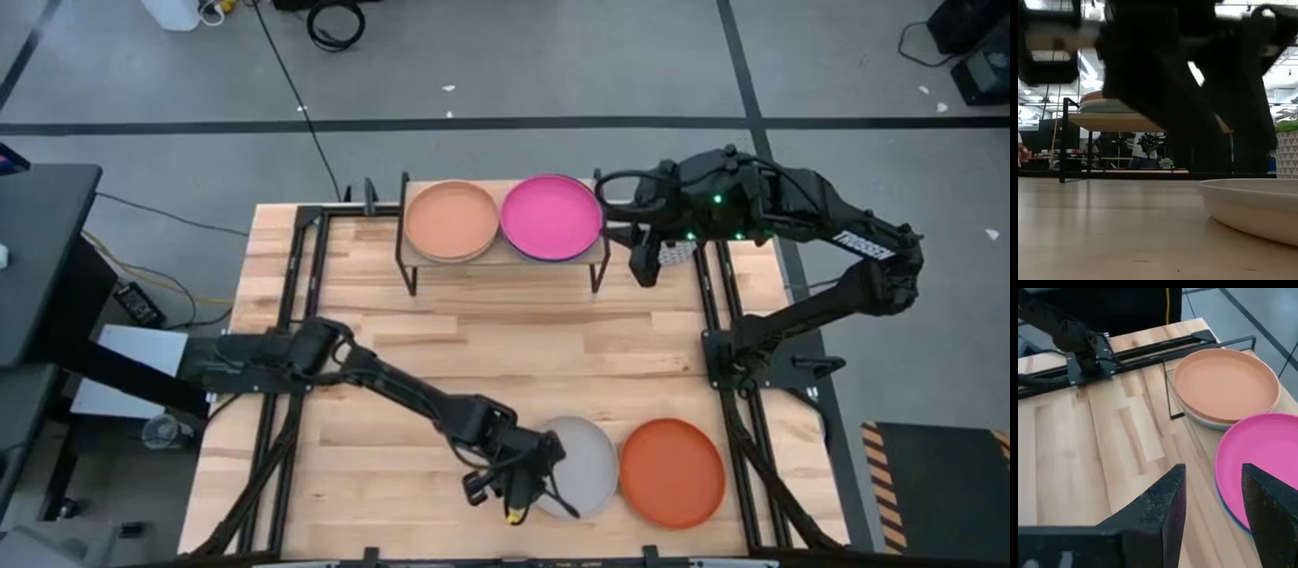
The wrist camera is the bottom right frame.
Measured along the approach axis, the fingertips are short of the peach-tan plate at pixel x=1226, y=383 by 38.9 cm.
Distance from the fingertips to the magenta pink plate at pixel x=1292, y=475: 27.1 cm.
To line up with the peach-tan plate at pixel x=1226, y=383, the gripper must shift right.
